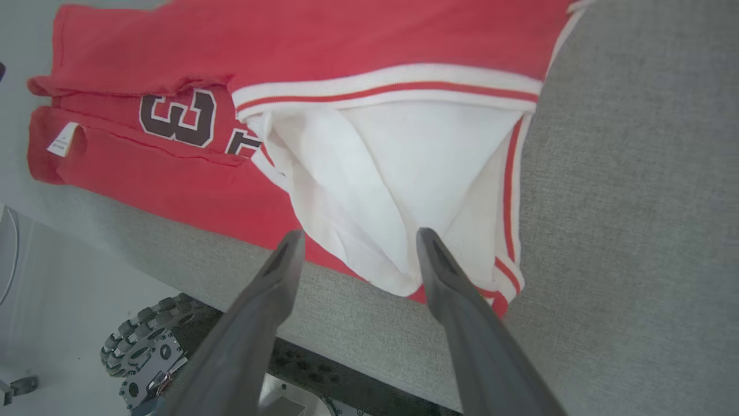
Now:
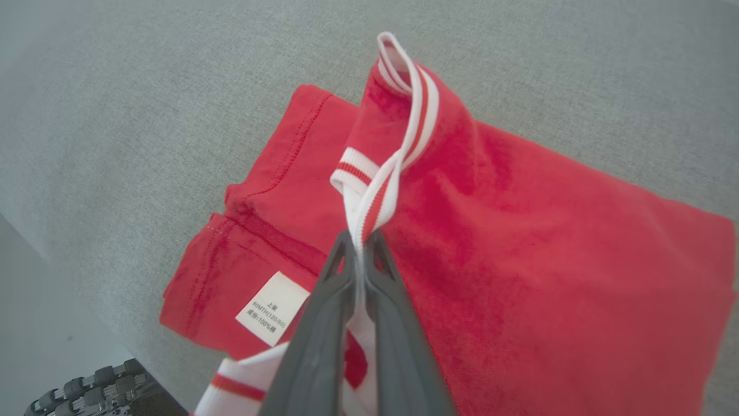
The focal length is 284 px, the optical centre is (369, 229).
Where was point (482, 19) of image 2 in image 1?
out of view
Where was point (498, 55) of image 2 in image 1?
out of view
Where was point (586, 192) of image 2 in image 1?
out of view
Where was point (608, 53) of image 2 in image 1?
out of view
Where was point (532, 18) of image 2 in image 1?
out of view
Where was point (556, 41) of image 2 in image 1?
out of view
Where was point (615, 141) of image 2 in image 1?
out of view
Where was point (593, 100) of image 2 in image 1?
out of view
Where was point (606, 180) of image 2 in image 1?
out of view
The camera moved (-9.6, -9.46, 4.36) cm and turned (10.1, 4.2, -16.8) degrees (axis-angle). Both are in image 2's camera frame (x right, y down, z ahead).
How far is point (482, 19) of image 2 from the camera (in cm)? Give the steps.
In image 1: out of view, so can't triangulate
Estimated depth ≈ 20.3 cm
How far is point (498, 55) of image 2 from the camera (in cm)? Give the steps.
In image 1: out of view, so can't triangulate
Estimated depth ≈ 18.9 cm
